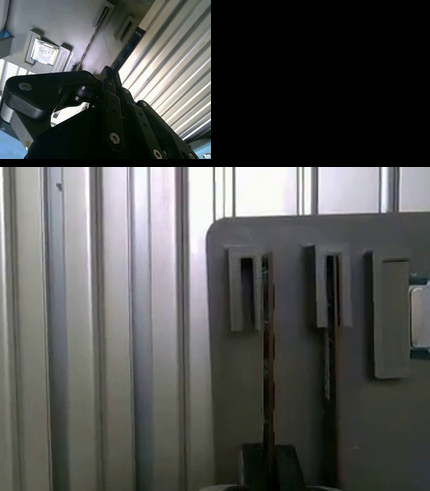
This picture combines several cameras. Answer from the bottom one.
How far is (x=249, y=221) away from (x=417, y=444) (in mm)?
131

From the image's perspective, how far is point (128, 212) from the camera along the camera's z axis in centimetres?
22.7

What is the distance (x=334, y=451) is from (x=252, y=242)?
4.05 inches

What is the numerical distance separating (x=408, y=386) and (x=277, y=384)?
6.1 cm

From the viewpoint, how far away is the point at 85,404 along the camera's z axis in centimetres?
23.6

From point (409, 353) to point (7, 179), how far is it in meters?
0.20

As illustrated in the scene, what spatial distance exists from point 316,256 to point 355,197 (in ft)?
0.15

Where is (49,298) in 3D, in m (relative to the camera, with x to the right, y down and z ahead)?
(-0.077, -0.014, 0.232)

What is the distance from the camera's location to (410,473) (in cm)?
23.2

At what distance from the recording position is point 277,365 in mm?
226

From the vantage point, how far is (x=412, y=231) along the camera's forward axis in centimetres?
22.0

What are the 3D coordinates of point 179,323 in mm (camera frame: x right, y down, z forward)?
(-17, -3, 232)

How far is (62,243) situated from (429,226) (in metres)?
0.17

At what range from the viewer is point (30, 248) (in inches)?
8.99

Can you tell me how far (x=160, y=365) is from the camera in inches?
9.22

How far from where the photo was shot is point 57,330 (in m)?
0.23

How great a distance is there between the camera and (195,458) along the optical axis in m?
0.24

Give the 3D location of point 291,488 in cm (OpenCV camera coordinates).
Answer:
(1.9, 3.9, 12.1)
